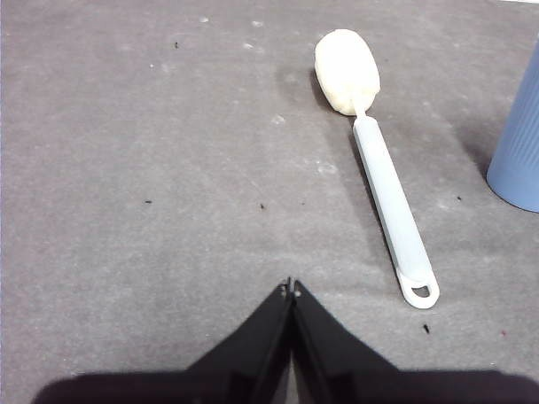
Distance of the brush handle located at (414, 272) from the gripper fingertips? I need it in mm.
Answer: 120 mm
Distance of the cup located at (527, 174) from the gripper fingertips? I need it in mm.
Answer: 217 mm
